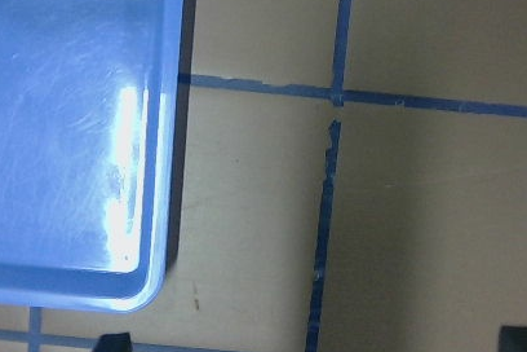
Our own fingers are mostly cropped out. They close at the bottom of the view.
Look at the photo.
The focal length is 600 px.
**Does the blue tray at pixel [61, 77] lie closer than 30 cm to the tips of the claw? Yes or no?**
no

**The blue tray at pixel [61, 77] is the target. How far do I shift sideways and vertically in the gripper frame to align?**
18.2 cm left, 6.1 cm up

